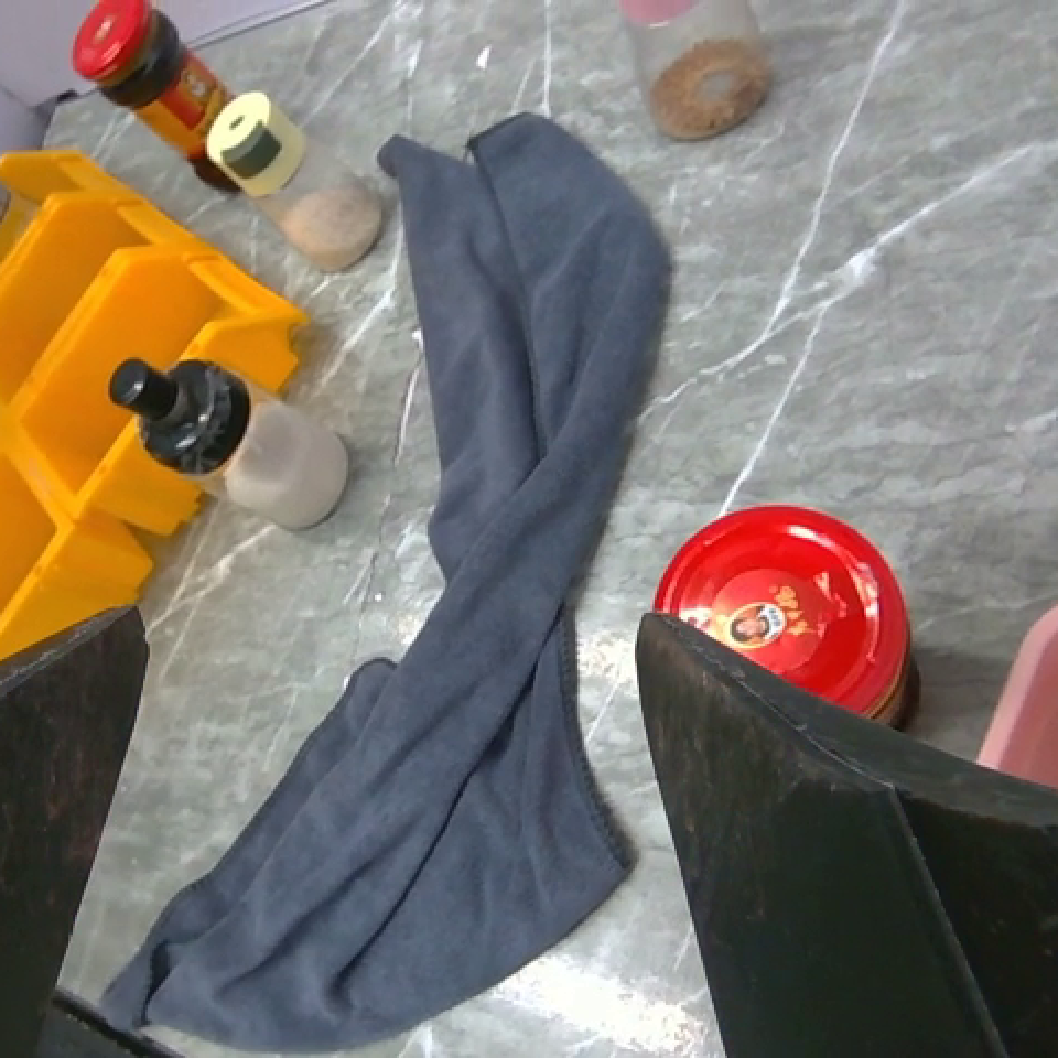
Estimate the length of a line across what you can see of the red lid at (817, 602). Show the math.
True span: about 6.2 cm
Edges: (694, 537), (907, 650)
Apparent span = sqrt((907 - 694)^2 + (650 - 537)^2) = 241 px
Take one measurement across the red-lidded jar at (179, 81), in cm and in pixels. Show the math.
True span: about 5.4 cm
Edges: (145, 121), (198, 59)
Apparent span = sqrt((198 - 145)^2 + (121 - 59)^2) = 82 px
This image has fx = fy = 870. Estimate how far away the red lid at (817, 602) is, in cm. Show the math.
Distance from the camera = focal length * true span / apparent span = 870 * 6.2 / 241 = 22.4 cm
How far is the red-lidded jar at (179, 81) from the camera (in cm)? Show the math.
Distance from the camera = focal length * true span / apparent span = 870 * 5.4 / 82 = 57.3 cm
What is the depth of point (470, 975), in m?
0.378
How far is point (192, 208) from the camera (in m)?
0.674
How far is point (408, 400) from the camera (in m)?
0.504
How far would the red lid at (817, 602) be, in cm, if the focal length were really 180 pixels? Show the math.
Distance from the camera = focal length * true span / apparent span = 180 * 6.2 / 241 = 4.6 cm
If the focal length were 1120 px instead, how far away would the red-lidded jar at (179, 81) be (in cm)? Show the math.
Distance from the camera = focal length * true span / apparent span = 1120 * 5.4 / 82 = 73.8 cm
